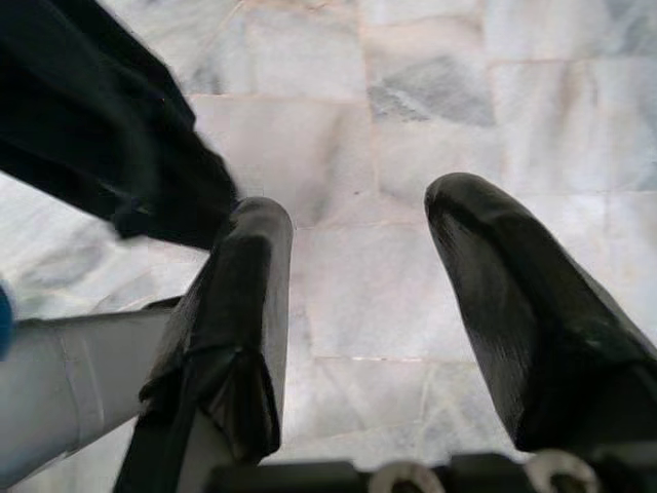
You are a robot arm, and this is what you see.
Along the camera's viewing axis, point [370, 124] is eight hundred fifteen millimetres out.
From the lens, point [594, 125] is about eight hundred eight millimetres away.
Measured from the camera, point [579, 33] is eight hundred thirty-six millimetres away.
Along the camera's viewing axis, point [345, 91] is eight hundred thirty millimetres out.
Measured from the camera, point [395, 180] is seven hundred ninety-two millimetres away.
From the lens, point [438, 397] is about seven hundred twenty-one millimetres away.
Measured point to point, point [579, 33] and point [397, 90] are three hundred ninety-one millimetres apart.
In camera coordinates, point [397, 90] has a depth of eight hundred twenty-six millimetres.
